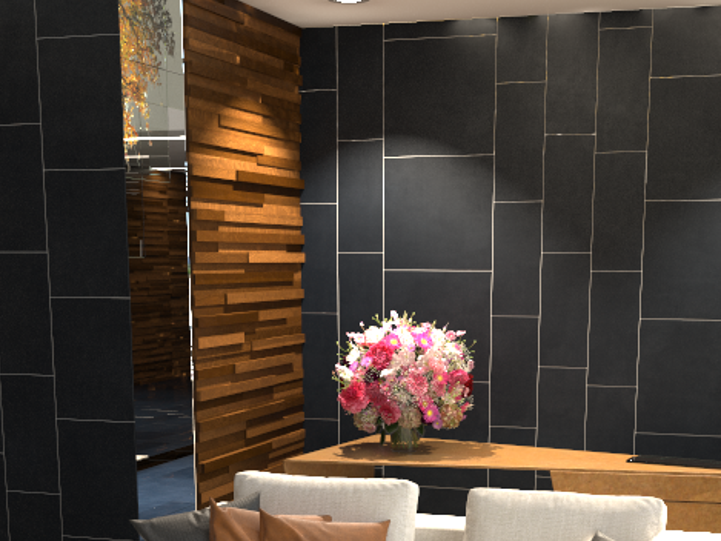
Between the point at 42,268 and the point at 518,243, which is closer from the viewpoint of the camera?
the point at 42,268

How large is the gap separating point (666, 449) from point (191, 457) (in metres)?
2.36

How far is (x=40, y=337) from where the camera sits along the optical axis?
622cm

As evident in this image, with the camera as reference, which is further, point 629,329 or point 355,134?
point 355,134

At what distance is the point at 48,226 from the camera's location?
6.19m

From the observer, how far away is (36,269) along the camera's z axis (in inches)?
245

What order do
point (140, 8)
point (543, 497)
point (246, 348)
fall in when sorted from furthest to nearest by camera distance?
1. point (246, 348)
2. point (140, 8)
3. point (543, 497)

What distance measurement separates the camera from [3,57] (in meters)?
6.25

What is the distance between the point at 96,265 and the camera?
6.12 meters

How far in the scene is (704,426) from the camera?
6.49 meters

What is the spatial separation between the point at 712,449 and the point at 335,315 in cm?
207

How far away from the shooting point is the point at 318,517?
15.5 feet

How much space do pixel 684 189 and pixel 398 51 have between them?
5.22ft

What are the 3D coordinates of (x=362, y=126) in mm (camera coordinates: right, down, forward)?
(10, -705, 7059)

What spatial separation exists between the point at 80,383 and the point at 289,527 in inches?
77.3

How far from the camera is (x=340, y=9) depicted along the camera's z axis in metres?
6.66

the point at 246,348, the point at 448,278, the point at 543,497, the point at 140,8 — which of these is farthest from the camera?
the point at 448,278

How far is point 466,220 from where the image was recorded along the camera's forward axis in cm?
688

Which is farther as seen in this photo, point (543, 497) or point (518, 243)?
point (518, 243)

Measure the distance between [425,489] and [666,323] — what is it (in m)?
1.51

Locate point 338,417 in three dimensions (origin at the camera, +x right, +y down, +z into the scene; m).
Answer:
(-0.12, 0.78, 7.12)

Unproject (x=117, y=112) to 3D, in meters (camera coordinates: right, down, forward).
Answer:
(-1.06, -0.66, 6.06)

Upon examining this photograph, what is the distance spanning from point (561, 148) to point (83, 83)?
228cm
